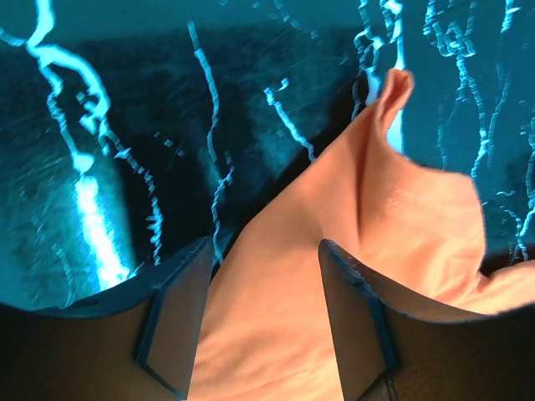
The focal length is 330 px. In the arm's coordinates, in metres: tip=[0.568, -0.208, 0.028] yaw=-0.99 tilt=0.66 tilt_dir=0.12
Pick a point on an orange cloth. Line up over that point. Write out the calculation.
Orange cloth: at (410, 219)
Where the gripper would land: (261, 242)
Gap right in the image ~ 0.066 m
Gap up in the image ~ 0.012 m
Image right, in the arm's axes = (cos(yaw), sin(yaw)) = (cos(-0.99), sin(-0.99)) = (0.549, -0.836)
Image up, in the arm's axes = (-sin(yaw), cos(yaw)) = (0.836, 0.549)
Move = gap right * image right + gap up * image up = 0.066 * (0.549, -0.836) + 0.012 * (0.836, 0.549) = (0.046, -0.049) m
Target = tip + move = (0.568, -0.208) + (0.046, -0.049) = (0.614, -0.257) m
Distance to move = sqrt(0.046**2 + (-0.049)**2) = 0.067 m
Already lined up (within 0.02 m)? 0.067 >= 0.02, so no
